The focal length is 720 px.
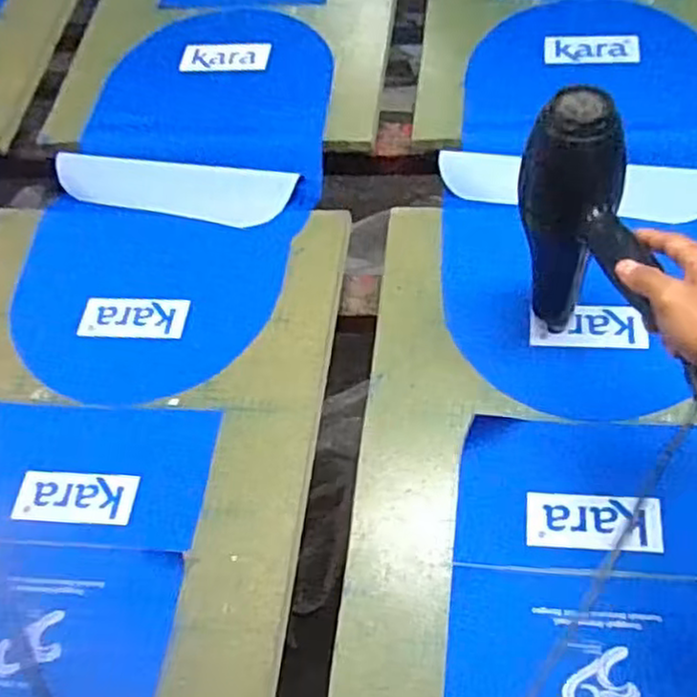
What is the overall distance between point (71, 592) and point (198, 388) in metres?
0.229

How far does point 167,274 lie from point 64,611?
0.381 m

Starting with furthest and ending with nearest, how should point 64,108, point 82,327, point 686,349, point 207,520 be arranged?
point 64,108 → point 82,327 → point 207,520 → point 686,349

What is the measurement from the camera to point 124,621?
66.6cm

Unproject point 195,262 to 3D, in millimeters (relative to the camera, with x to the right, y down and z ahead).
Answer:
(-172, -96, 875)

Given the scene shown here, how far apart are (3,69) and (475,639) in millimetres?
995

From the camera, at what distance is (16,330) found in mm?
857

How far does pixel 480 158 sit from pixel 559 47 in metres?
0.221

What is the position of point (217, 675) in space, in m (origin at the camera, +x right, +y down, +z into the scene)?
(-0.110, 0.284, 0.621)

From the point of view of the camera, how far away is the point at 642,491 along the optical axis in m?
0.627

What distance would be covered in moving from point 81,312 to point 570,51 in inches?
26.89

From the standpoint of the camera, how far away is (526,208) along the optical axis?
0.605 m

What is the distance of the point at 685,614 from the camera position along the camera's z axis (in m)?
0.566

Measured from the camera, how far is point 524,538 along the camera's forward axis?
62.9 cm

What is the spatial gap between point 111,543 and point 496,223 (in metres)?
0.525

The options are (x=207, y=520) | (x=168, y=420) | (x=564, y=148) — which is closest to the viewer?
(x=564, y=148)

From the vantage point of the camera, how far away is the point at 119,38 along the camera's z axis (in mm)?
1082

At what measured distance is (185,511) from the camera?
70.9 centimetres

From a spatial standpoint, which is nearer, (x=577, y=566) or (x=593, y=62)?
(x=577, y=566)

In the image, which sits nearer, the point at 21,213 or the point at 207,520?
the point at 207,520

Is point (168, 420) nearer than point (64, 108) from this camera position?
Yes

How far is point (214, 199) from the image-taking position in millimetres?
902

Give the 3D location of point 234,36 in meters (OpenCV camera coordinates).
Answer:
(-0.152, -0.434, 1.075)
